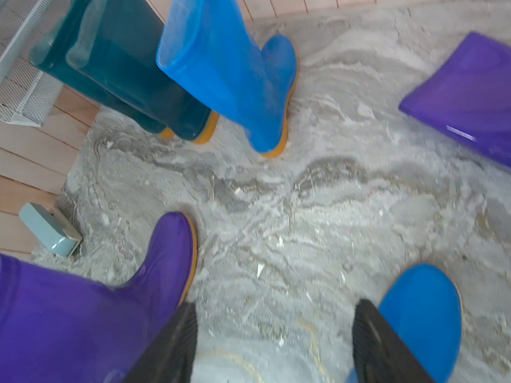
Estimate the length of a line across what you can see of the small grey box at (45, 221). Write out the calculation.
Actual size ≈ 14.6 cm
Opposite edges: (28, 202), (73, 253)
Size in the image = sqrt((73 - 28)^2 + (253 - 202)^2) = 68 px
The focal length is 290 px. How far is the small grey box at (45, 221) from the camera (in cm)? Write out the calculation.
Depth = focal length * actual size / size in the image = 290 * 14.6 / 68 = 62.3 cm
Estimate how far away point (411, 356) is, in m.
0.070
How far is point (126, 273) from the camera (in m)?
0.532
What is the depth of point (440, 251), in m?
0.374
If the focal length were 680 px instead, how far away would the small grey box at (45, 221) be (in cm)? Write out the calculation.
Depth = focal length * actual size / size in the image = 680 * 14.6 / 68 = 146.0 cm
